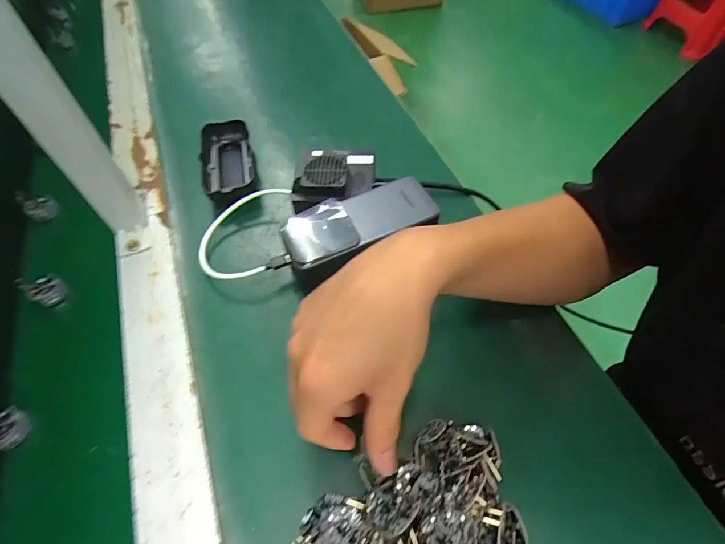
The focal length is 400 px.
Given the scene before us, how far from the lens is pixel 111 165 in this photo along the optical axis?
345 millimetres

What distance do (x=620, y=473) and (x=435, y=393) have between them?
13.6 centimetres

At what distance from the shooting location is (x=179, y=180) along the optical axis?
0.407m

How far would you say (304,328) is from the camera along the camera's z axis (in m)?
0.229

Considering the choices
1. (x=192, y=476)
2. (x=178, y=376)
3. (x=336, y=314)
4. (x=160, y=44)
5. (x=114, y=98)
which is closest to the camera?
(x=336, y=314)

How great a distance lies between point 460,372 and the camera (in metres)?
0.327

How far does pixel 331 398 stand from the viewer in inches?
8.37

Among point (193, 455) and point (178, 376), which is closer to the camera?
point (193, 455)

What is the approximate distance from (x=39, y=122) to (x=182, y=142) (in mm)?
162

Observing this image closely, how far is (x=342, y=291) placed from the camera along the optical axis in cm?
22.5

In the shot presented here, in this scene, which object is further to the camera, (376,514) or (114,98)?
(114,98)

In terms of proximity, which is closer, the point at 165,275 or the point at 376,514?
the point at 376,514

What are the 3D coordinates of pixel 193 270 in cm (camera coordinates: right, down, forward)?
(-15.3, -0.1, 36.1)

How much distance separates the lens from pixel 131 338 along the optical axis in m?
0.327

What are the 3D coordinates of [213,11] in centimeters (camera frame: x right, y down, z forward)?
(-37.9, -66.2, 101.4)

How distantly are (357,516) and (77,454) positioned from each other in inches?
10.30

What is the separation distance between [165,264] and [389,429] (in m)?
0.260

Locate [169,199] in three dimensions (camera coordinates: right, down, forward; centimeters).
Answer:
(-19.5, -7.3, 40.3)

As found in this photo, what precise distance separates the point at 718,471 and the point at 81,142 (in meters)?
0.527

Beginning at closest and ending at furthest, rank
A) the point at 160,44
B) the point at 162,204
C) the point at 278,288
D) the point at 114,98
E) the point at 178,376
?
the point at 178,376
the point at 278,288
the point at 162,204
the point at 114,98
the point at 160,44

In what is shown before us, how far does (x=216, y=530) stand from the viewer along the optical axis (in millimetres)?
255

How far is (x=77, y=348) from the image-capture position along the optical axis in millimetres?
368

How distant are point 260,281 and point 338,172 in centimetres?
12.2
